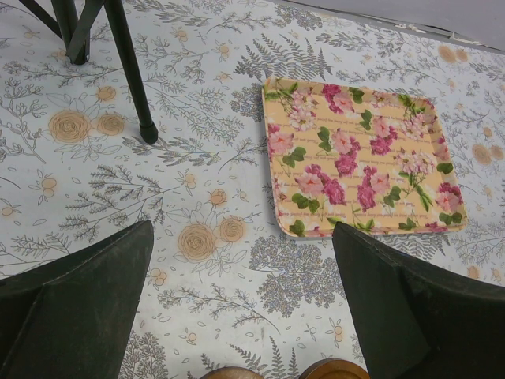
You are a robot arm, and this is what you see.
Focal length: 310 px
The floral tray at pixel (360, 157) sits 325 mm from the gripper's fingertips.
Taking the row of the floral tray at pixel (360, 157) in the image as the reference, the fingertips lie below it.
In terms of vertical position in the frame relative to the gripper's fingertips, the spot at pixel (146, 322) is further down.
